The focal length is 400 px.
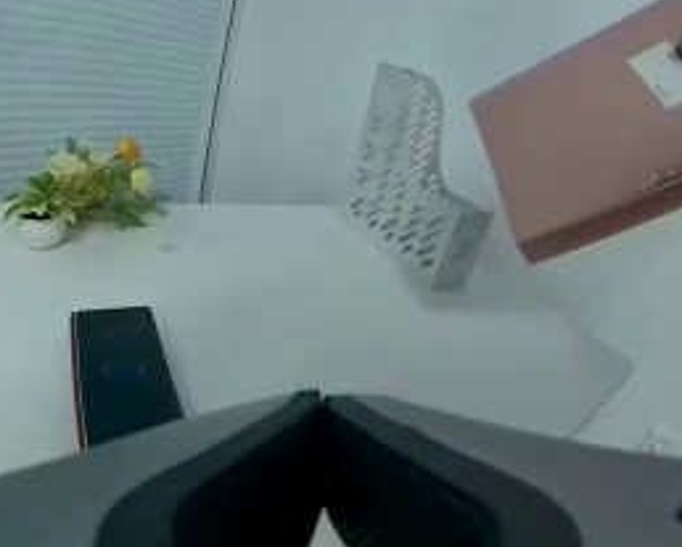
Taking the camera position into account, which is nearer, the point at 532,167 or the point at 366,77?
the point at 532,167

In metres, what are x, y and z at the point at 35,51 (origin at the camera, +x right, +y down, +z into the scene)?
(-0.525, -0.362, 0.505)

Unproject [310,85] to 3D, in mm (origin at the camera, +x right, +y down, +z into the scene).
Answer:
(-88, -550, 1081)

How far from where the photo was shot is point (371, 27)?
0.94 metres

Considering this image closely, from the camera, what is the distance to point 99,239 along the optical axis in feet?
1.55

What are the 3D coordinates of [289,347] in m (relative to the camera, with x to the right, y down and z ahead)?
(-0.052, 0.076, 0.408)

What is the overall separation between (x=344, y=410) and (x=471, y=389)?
1.184 feet

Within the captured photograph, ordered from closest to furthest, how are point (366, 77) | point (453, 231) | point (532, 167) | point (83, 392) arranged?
point (83, 392)
point (532, 167)
point (453, 231)
point (366, 77)

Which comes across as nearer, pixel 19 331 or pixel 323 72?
pixel 19 331

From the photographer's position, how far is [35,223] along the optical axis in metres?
0.39

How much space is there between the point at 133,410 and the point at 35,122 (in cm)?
61.6

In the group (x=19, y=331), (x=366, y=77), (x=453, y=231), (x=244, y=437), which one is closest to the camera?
(x=244, y=437)

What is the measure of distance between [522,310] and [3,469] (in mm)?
660

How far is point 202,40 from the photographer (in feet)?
2.59

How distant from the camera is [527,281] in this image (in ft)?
3.15

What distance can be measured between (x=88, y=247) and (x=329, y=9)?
3.098 ft

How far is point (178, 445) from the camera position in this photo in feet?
0.26

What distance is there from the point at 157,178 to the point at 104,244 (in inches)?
18.57

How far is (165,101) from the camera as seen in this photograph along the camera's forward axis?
79.1 centimetres

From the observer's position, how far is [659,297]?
806 mm

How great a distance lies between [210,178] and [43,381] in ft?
2.66

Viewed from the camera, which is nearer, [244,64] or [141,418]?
[141,418]

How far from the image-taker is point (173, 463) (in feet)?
0.24
